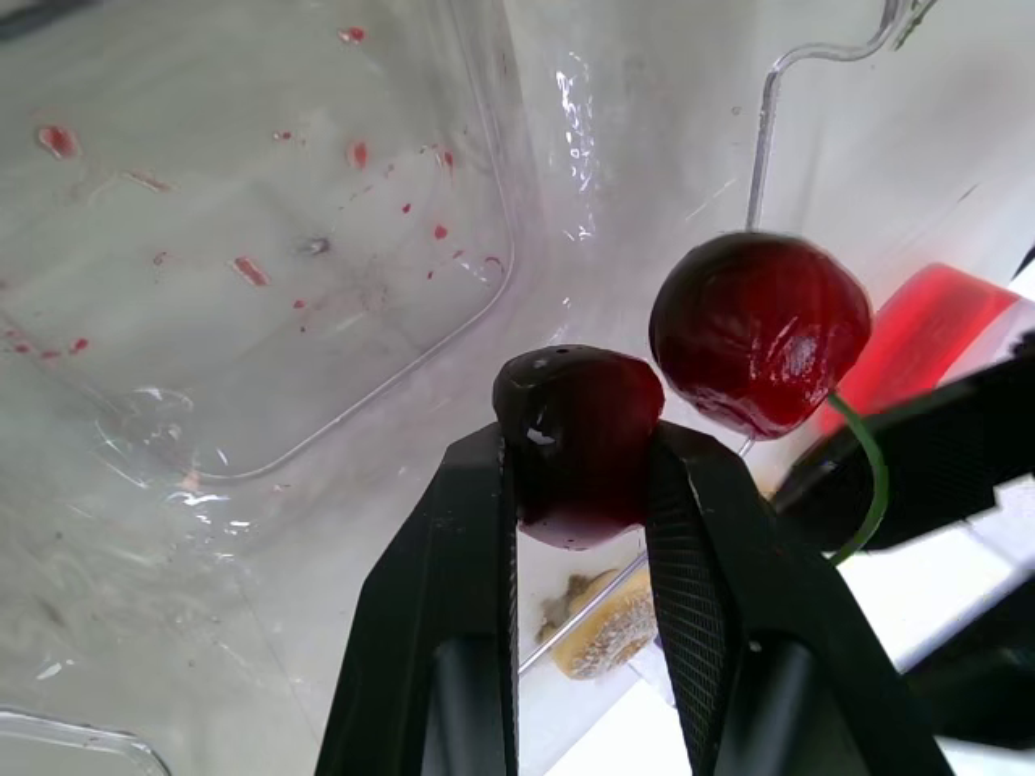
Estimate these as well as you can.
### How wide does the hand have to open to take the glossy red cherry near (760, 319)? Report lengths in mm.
29 mm.

